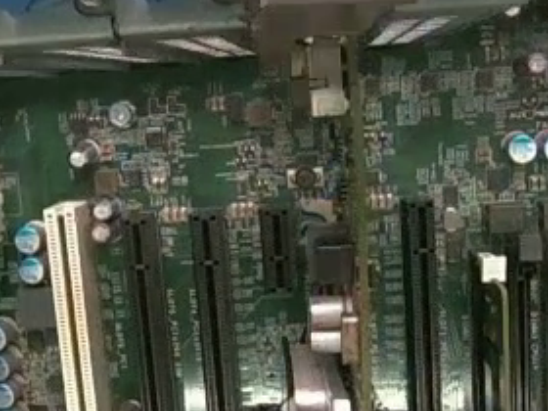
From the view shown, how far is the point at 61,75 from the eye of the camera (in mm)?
225

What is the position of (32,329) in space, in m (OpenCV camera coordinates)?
(-0.074, 0.038, 0.235)

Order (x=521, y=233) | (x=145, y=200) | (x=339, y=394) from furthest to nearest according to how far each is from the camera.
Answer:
(x=145, y=200), (x=521, y=233), (x=339, y=394)

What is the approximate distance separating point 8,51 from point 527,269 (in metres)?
0.15

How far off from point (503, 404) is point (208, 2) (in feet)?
0.54

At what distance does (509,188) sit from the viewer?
22.2 cm

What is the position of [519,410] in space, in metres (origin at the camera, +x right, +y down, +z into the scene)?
(0.073, 0.061, 0.229)

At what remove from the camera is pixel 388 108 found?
221 millimetres

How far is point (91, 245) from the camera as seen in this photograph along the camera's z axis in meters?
0.23

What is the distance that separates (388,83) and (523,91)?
38 millimetres

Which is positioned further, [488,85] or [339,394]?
[488,85]

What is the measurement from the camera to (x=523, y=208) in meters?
0.22

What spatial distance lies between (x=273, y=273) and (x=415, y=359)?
5.0cm

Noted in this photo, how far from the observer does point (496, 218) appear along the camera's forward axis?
0.720ft

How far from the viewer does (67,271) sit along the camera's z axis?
0.22 metres

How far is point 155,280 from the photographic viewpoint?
230 millimetres

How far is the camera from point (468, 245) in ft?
0.74

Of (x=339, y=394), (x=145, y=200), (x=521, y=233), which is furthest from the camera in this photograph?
(x=145, y=200)

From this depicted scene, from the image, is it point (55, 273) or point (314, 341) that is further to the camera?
point (55, 273)

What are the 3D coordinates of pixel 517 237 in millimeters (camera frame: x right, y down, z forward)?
(70, 9, 220)

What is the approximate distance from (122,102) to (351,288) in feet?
0.32

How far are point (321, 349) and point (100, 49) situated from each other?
0.08 metres
